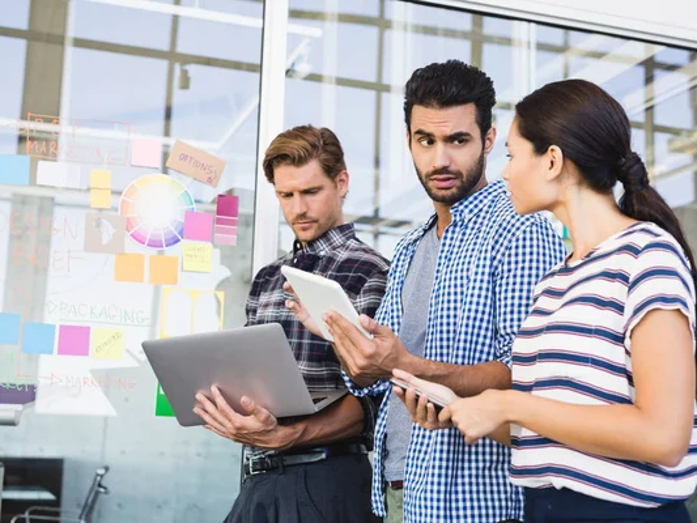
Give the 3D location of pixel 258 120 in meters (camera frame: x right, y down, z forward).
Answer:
(-0.29, -0.45, 2.80)

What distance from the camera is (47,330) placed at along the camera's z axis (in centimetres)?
250

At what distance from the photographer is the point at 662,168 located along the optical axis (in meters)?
3.26

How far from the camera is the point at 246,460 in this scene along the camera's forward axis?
2.11m

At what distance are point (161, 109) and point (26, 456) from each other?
43.4 inches

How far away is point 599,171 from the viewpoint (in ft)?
4.54

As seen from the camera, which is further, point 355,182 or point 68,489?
point 355,182

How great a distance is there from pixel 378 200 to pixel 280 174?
0.74 meters

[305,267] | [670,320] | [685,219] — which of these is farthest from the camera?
[685,219]

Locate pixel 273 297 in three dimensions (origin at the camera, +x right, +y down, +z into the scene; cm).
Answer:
(-19, 9, 220)

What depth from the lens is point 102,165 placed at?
2629 mm

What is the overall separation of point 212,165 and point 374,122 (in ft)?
1.94

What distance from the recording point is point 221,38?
9.24ft

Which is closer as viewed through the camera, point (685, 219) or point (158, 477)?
point (158, 477)

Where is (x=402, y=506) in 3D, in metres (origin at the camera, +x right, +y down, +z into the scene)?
(0.11, 0.49, 1.75)

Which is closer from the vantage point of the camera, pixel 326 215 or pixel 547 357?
pixel 547 357

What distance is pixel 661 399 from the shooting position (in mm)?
1152

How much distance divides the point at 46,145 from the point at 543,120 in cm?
169

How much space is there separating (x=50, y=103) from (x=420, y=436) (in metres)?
1.63

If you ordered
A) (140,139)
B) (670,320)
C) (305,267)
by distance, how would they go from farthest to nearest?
(140,139) → (305,267) → (670,320)

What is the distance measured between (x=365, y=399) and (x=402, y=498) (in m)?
0.34

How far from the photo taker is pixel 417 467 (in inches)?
63.2

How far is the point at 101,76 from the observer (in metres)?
2.67
